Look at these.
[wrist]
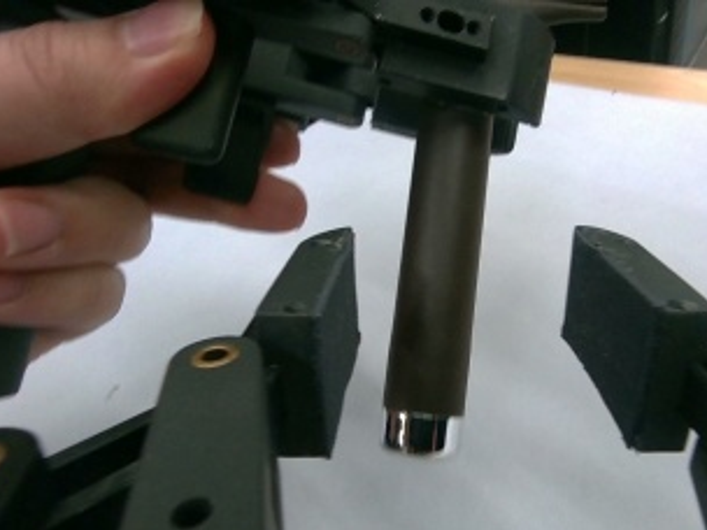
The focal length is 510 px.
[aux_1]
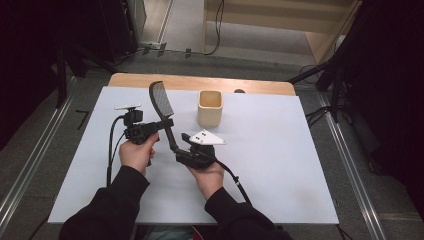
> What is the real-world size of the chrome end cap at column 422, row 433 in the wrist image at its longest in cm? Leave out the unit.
1.5
